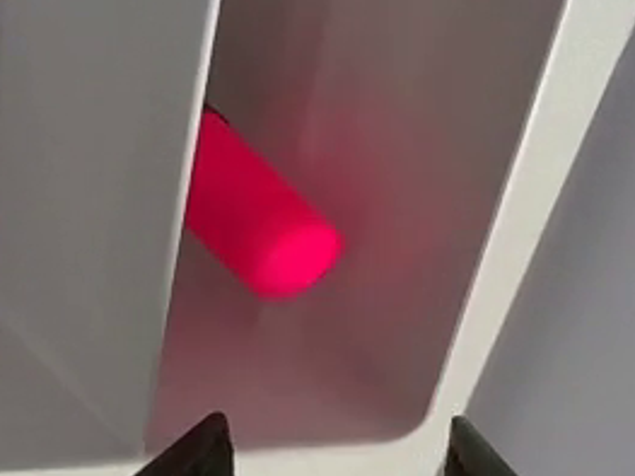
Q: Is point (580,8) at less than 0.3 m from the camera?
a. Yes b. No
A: b.
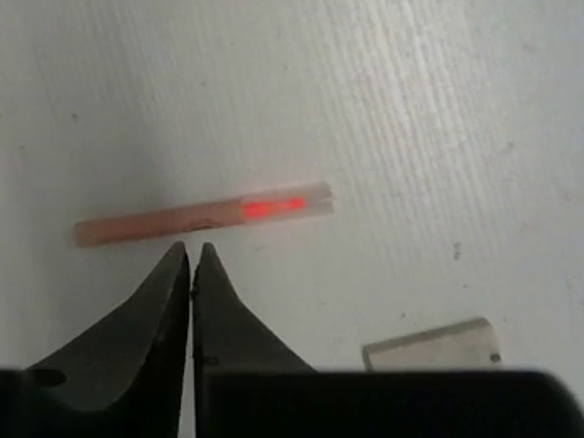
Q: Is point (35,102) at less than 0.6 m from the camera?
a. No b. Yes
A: b.
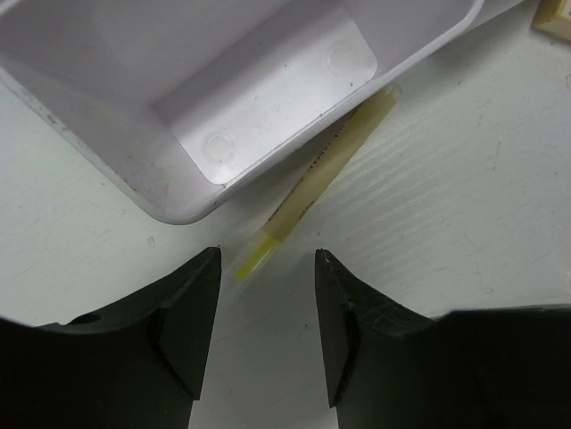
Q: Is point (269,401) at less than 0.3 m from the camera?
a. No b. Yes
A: b.
